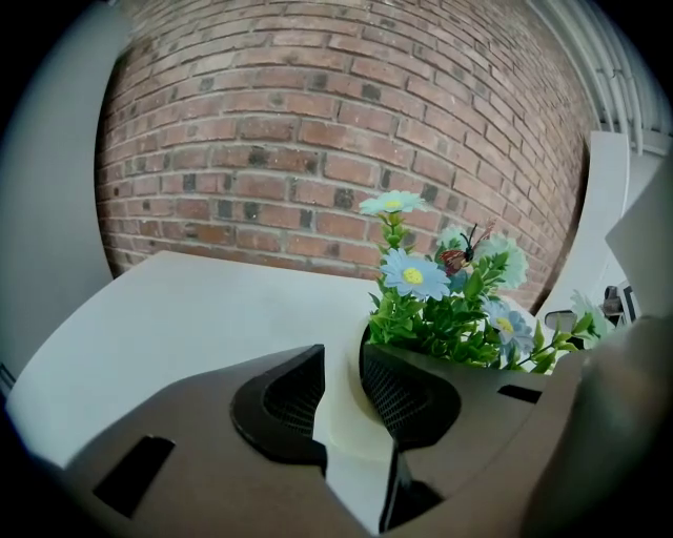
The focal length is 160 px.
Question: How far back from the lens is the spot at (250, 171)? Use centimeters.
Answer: about 27 cm

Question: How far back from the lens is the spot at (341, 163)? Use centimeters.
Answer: about 28 cm

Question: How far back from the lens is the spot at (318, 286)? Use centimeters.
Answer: about 32 cm

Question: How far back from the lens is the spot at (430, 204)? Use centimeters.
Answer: about 33 cm

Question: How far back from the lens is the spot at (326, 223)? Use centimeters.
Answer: about 34 cm

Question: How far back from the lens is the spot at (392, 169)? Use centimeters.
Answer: about 29 cm

